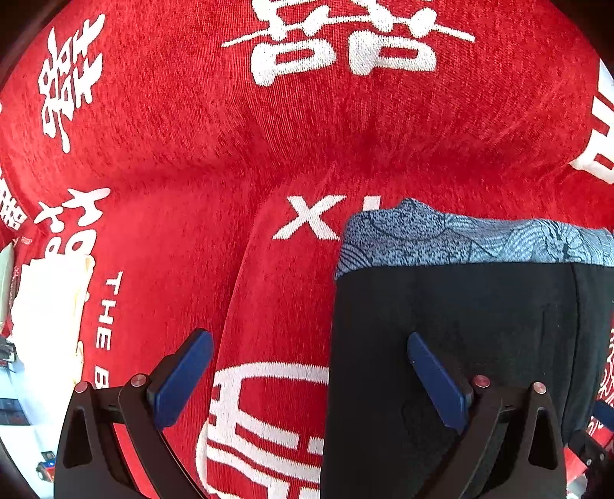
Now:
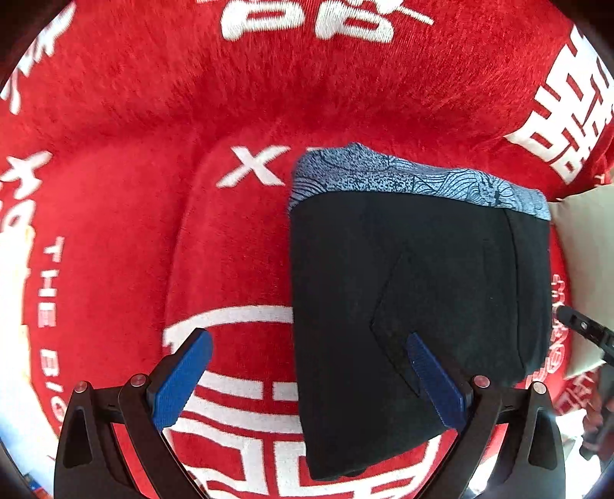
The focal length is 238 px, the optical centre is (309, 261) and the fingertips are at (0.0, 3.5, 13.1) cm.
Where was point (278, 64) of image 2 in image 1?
[320, 109]
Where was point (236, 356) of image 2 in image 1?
[279, 407]
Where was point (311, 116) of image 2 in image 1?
[365, 161]
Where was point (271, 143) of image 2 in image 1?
[326, 192]
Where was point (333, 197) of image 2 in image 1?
[379, 272]
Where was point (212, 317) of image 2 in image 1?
[260, 369]
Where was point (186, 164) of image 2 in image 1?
[243, 212]
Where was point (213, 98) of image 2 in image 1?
[261, 146]
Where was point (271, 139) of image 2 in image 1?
[326, 187]
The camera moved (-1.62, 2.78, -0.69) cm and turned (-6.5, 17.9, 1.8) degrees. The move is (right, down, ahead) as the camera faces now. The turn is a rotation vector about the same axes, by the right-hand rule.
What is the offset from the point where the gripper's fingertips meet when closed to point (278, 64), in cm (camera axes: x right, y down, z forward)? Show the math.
Match in image 1: (320, 109)
Lens distortion: too large to triangulate
Depth ≈ 14.6 cm
Right of the camera ≈ -2.6 cm
Down from the camera ≈ -16.4 cm
From the fingertips = (right, down, depth) − fingertips = (-2.6, -16.4, 14.6) − (0.0, 3.5, 13.1) = (-2.6, -19.9, 1.5) cm
Would the fingertips close on that exact spot? no
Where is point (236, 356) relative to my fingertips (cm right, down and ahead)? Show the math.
Match in image 1: (279, 407)
Lens distortion: too large to triangulate
Depth ≈ 17.0 cm
Right of the camera ≈ -5.7 cm
Down from the camera ≈ 7.4 cm
From the fingertips = (right, down, depth) − fingertips = (-5.7, 7.4, 17.0) − (0.0, 3.5, 13.1) = (-5.7, 3.9, 3.9) cm
Would the fingertips close on that exact spot? no
